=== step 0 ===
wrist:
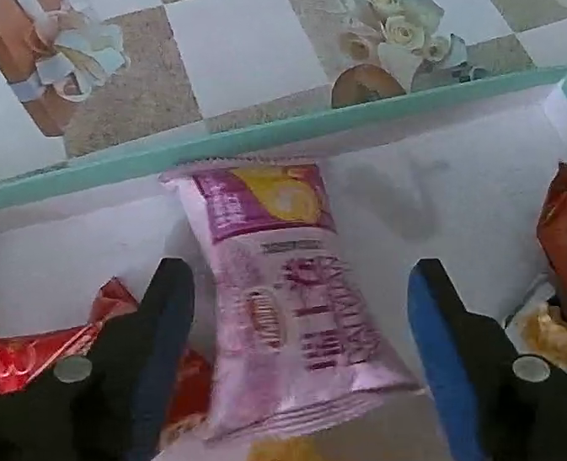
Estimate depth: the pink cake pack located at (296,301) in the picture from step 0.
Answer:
0.150 m
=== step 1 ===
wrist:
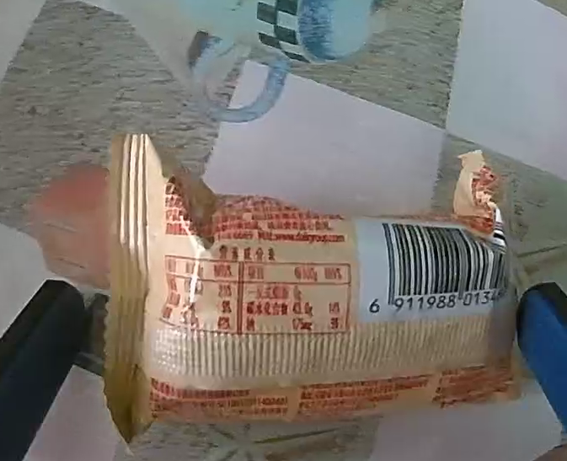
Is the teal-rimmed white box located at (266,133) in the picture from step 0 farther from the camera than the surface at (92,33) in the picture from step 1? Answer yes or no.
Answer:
yes
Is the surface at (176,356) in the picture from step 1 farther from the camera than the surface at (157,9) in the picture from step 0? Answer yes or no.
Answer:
no
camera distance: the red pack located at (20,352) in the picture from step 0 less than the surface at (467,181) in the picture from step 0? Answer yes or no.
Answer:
yes
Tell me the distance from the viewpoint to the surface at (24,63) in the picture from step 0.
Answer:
0.208 m
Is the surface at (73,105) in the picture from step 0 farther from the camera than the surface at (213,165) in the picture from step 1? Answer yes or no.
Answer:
yes
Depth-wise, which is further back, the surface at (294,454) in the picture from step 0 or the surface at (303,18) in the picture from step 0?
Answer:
the surface at (303,18) in the picture from step 0
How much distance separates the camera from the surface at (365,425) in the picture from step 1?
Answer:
0.126 m
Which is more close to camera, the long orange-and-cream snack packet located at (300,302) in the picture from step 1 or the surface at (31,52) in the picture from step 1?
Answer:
the long orange-and-cream snack packet located at (300,302) in the picture from step 1
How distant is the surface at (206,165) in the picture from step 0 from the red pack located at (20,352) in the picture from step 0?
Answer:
0.092 m
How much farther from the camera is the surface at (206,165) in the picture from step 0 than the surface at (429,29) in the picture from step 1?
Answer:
0.033 m
